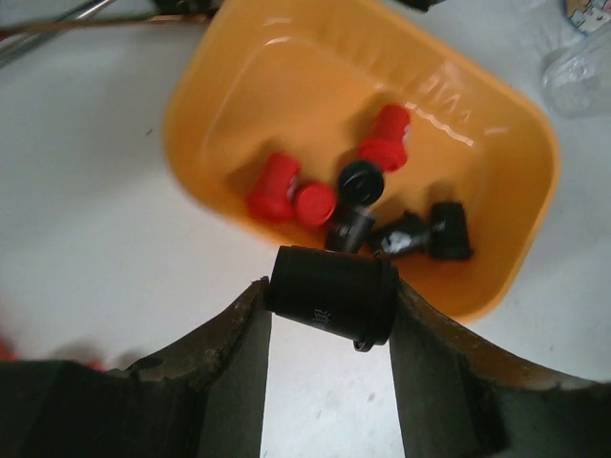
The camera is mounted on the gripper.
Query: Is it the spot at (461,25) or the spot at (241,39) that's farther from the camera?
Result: spot at (461,25)
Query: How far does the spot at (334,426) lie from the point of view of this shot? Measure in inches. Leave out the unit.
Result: 12
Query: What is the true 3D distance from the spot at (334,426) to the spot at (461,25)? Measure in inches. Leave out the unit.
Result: 14
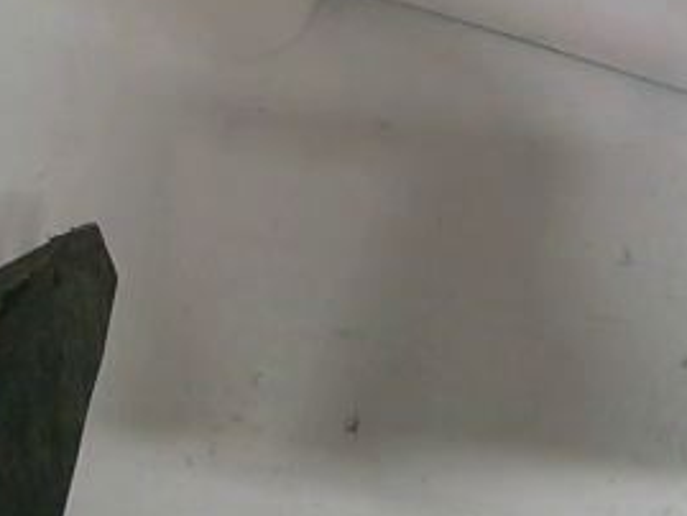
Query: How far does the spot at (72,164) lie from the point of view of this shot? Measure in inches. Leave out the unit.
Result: 8
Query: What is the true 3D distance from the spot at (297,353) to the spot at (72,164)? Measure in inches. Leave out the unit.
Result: 2
